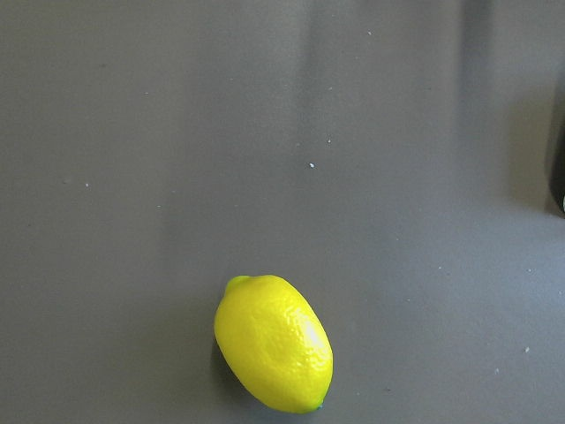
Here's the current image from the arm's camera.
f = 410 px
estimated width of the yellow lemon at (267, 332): 6 cm.
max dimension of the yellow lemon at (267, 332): 9 cm.
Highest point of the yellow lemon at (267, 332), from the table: 6 cm.
